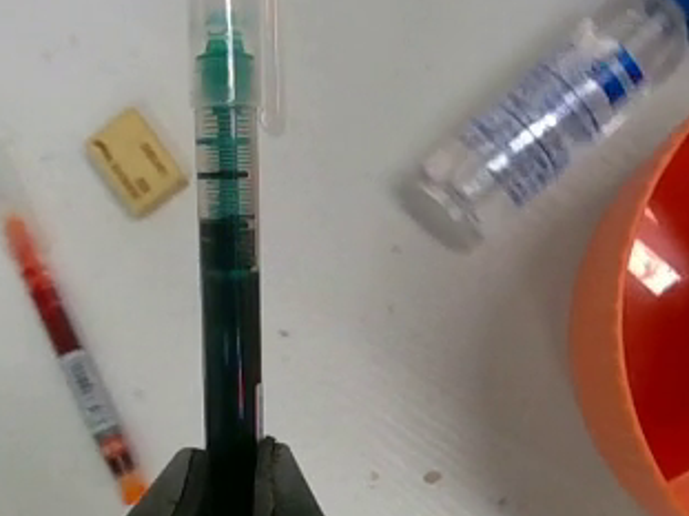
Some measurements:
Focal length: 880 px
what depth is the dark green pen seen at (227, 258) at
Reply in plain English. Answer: The camera is separated from the dark green pen seen at (227, 258) by 136 mm.
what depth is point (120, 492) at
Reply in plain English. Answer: The camera is separated from point (120, 492) by 300 mm.
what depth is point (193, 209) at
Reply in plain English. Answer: The camera is separated from point (193, 209) by 312 mm.
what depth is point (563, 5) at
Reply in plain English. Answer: The camera is separated from point (563, 5) by 313 mm.
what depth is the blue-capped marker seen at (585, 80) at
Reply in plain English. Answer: The camera is separated from the blue-capped marker seen at (585, 80) by 286 mm.
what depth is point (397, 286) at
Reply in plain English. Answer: The camera is separated from point (397, 286) by 304 mm.
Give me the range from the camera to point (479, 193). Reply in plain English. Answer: The camera sees point (479, 193) at a depth of 296 mm.
